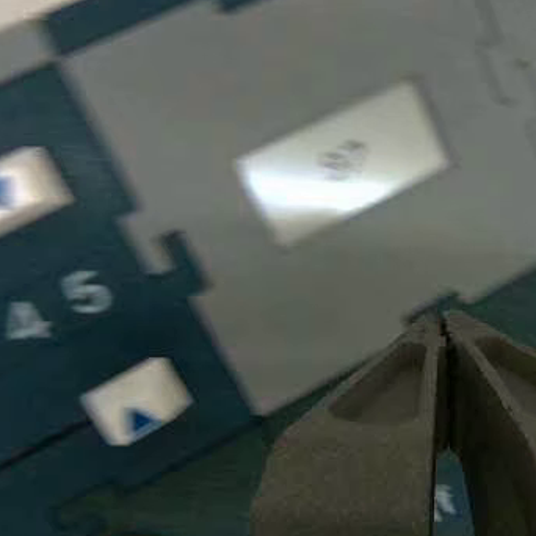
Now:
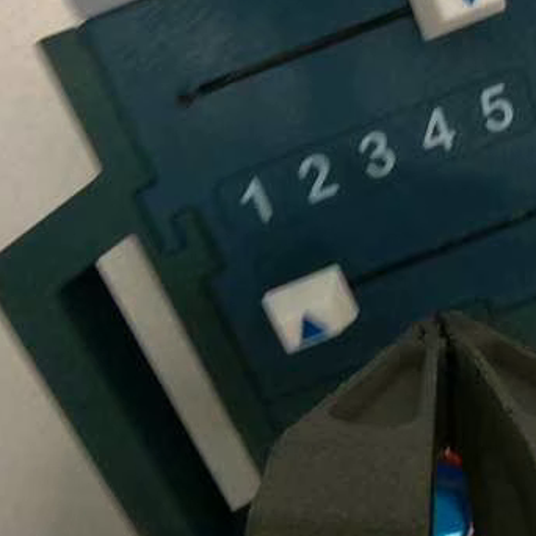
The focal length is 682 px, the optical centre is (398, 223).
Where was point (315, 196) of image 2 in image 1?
out of view
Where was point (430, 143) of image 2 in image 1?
[14, 336]
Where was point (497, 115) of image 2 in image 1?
[86, 299]
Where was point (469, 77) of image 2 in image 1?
[48, 268]
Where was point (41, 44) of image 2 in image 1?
out of view
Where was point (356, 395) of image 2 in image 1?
on the gripper
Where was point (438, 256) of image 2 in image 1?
[52, 445]
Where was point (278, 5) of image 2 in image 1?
out of view
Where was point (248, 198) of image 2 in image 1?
out of view
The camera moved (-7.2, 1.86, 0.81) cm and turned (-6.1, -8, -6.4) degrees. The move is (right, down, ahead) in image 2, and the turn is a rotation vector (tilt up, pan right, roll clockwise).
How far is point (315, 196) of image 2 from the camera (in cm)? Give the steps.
Match in image 1: out of view, so can't triangulate
Estimated depth ~ 15.7 cm
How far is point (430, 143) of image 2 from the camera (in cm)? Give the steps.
Match in image 1: (14, 336)
Lens distortion: small
Without the rotation = (14, 336) rotated by (6.1, 8, 6.4) degrees = (128, 222)
Shift in x = 128 - 430 = -302 px
Pixels from centre = 128 - 398 = -270 px
Depth = (focal length * move right - pixels from centre * move ahead) / shift = (682 * (-7.2) - (-270) * 0.81) / (-302) = (-4910.4 - (-218.7)) / (-302) = -4691.7 / (-302) = 15.5 cm
